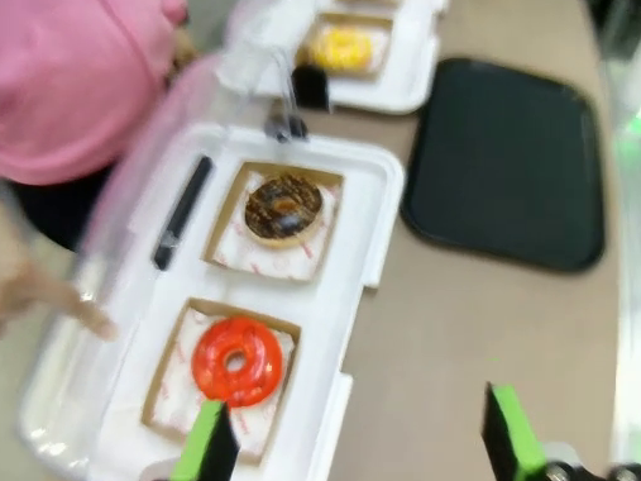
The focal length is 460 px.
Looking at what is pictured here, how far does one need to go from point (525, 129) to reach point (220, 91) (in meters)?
0.428

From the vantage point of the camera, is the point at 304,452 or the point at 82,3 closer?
the point at 304,452

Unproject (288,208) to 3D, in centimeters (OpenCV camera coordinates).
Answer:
(-3.6, -3.7, 51.7)

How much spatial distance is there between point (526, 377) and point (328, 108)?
427 millimetres

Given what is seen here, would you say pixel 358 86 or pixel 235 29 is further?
pixel 358 86

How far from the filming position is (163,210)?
323 millimetres

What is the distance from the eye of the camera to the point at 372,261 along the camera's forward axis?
1.591 feet

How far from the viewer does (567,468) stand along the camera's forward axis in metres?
0.085

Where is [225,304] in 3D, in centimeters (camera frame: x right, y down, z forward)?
(-9.7, 6.5, 45.9)

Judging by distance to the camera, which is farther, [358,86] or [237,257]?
[358,86]

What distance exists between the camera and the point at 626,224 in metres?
0.659

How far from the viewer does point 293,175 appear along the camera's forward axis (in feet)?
1.790

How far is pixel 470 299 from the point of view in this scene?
482 mm

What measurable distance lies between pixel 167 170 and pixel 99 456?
316mm

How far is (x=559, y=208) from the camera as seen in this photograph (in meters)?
0.531

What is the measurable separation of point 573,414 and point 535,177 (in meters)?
0.303

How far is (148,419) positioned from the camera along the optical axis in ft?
1.368

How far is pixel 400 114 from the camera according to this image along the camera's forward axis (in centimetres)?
62.0

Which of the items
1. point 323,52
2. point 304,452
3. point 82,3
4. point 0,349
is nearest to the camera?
point 304,452

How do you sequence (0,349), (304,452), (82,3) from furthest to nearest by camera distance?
(0,349) → (82,3) → (304,452)

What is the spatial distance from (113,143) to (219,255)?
278 mm

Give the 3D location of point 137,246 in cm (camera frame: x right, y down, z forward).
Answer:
(-12.8, 0.3, 30.4)

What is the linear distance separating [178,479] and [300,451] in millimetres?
347
